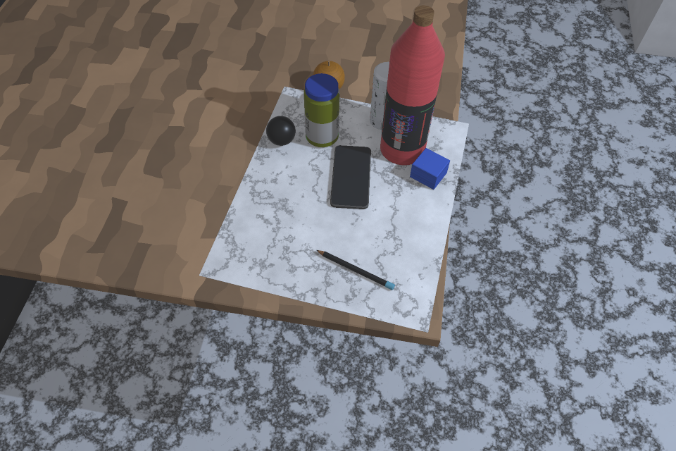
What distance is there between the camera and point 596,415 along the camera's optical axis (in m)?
1.517

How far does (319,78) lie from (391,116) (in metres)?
0.146

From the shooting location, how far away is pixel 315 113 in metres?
1.083

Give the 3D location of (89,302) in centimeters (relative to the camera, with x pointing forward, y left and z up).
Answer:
(166.9, 69.0, -21.4)

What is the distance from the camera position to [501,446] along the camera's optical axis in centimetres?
147.1

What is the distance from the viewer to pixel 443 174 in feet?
3.647

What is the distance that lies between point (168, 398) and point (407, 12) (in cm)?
111.4

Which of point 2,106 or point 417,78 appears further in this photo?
point 2,106

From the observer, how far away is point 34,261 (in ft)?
3.331

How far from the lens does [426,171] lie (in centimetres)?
108.6

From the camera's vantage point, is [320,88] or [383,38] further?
[383,38]

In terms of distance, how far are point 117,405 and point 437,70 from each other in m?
1.141

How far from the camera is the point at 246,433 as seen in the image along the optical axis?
1.478 meters

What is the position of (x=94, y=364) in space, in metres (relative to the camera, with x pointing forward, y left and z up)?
(1.570, 0.638, -0.364)

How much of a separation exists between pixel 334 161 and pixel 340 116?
0.126m

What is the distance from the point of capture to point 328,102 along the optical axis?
1.065 meters

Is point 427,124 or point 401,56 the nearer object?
point 401,56
